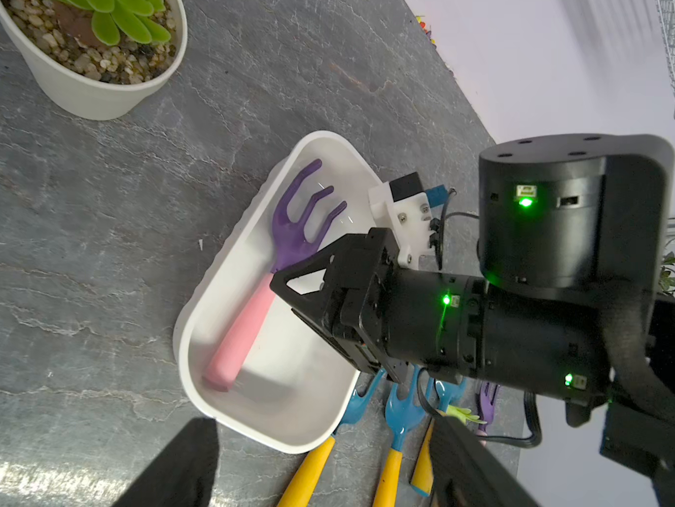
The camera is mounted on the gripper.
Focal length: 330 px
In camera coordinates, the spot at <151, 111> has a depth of 10.3 in.
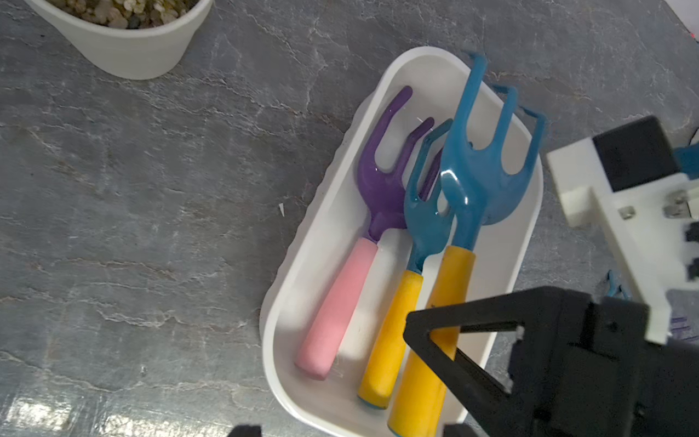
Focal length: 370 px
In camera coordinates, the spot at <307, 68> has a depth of 11.2 in.
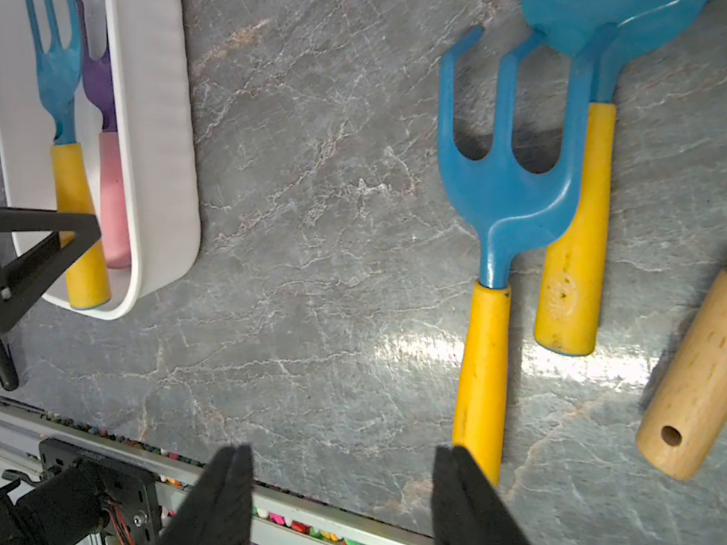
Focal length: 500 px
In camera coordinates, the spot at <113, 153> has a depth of 14.4 in.
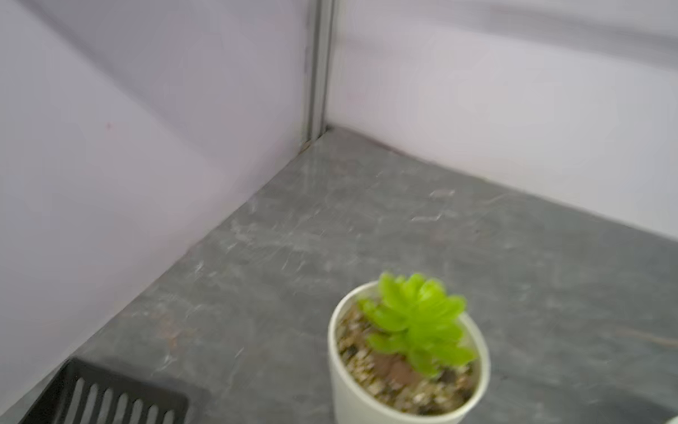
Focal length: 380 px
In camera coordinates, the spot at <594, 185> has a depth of 20.9 in.
